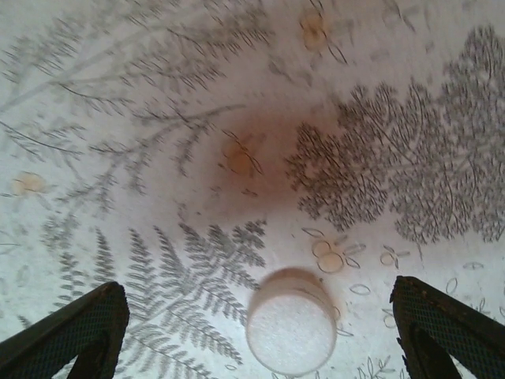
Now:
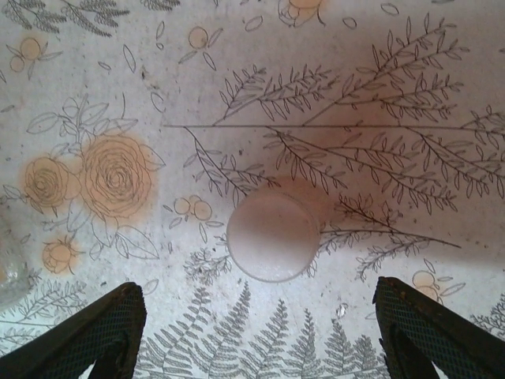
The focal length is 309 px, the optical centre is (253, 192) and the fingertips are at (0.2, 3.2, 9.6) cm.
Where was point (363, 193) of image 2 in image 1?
[147, 99]
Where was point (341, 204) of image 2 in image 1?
[136, 118]
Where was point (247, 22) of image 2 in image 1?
out of view
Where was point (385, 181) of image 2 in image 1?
[160, 79]
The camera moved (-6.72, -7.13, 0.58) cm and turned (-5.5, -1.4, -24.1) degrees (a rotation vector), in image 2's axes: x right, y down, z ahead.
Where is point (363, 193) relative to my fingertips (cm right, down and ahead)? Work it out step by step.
Same point in image 1: (147, 99)
Lens distortion: small
With the camera's turn undone = (147, 99) rotated by (5.5, 1.4, 24.1) degrees = (206, 32)
Parallax in y = 32 - 193 = -161 px
Pixels from centre = 32 - 192 = -160 px
Depth = (focal length * move down - pixels from centre * move ahead) / parallax = (309 * (-7.13) - (-160) * 0.58) / (-161) = (-2203.17 - (-92.8)) / (-161) = -2110.37 / (-161) = 13.1 cm
Right of the camera = (x - centre x) * depth / focal length = (363 - 253) * 13.1 / 309 = 4.7 cm
Down from the camera = (y - centre y) * depth / focal length = (193 - 192) * 13.1 / 309 = 0.0 cm
Offset = (right, down, depth) - fingertips = (4.7, 0.0, 13.1) - (0.2, 3.2, 9.6) = (4.5, -3.2, 3.5) cm
Between the fingers? no
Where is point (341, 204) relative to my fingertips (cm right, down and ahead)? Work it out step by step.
Same point in image 1: (136, 118)
Lens distortion: small
With the camera's turn undone = (136, 118) rotated by (5.5, 1.4, 24.1) degrees = (188, 46)
Parallax in y = 46 - 204 = -158 px
Pixels from centre = 46 - 192 = -146 px
Depth = (focal length * move down - pixels from centre * move ahead) / parallax = (309 * (-7.13) - (-146) * 0.58) / (-158) = (-2203.17 - (-84.68)) / (-158) = -2118.49 / (-158) = 13.4 cm
Right of the camera = (x - centre x) * depth / focal length = (341 - 253) * 13.4 / 309 = 3.8 cm
Down from the camera = (y - centre y) * depth / focal length = (204 - 192) * 13.4 / 309 = 0.5 cm
Offset = (right, down, depth) - fingertips = (3.8, 0.5, 13.4) - (0.2, 3.2, 9.6) = (3.6, -2.7, 3.8) cm
Between the fingers? no
